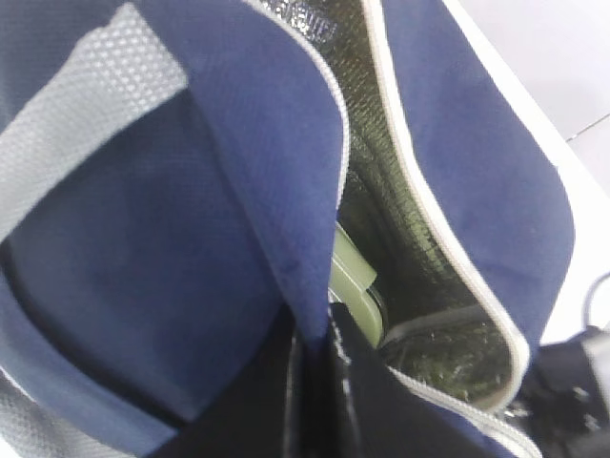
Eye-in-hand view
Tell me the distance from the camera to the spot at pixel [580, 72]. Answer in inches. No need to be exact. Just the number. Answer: 25
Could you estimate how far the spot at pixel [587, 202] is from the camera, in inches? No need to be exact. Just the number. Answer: 24
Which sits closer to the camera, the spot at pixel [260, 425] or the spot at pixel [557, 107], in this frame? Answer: spot at pixel [260, 425]
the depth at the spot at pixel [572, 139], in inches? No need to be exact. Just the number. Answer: 28
